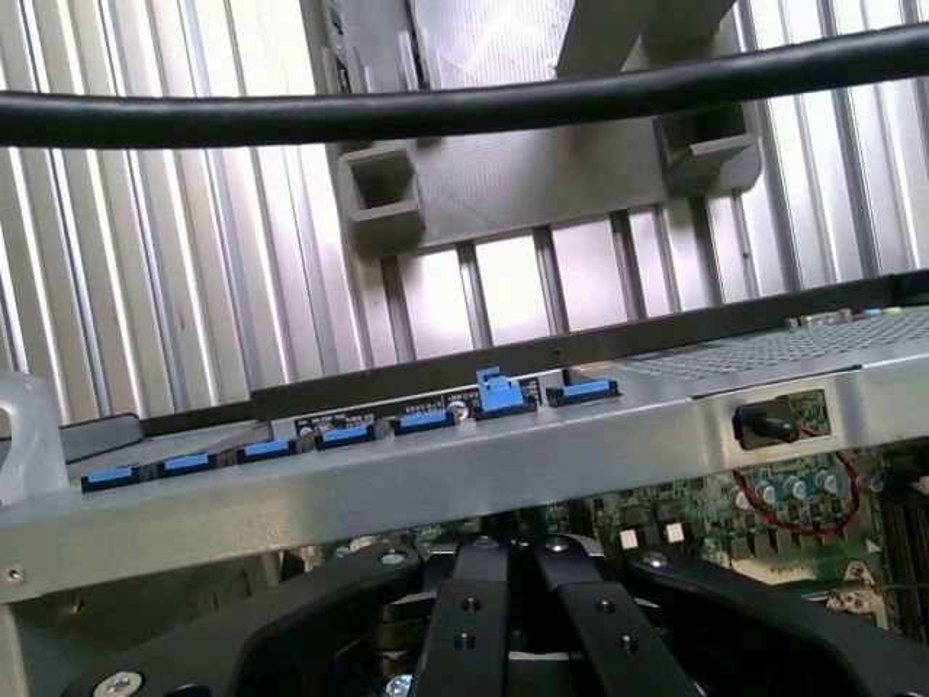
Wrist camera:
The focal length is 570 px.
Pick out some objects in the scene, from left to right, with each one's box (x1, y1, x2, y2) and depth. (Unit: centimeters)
- corrugated metal panel: [0, 0, 929, 421], 29.3 cm
- metal server chassis: [0, 309, 929, 603], 11.8 cm
- blue plastic latch: [86, 466, 134, 484], 14.2 cm
- blue plastic latch: [163, 453, 209, 472], 14.1 cm
- blue plastic latch: [244, 440, 290, 457], 14.1 cm
- blue plastic latch: [322, 424, 369, 443], 14.1 cm
- gray plastic bracket: [338, 144, 425, 256], 26.8 cm
- blue plastic latch: [399, 411, 447, 428], 14.3 cm
- blue plastic latch: [476, 367, 525, 412], 15.3 cm
- blue plastic latch: [563, 380, 614, 398], 14.1 cm
- gray plastic bracket: [655, 106, 758, 196], 24.3 cm
- red wire: [733, 427, 861, 537], 26.5 cm

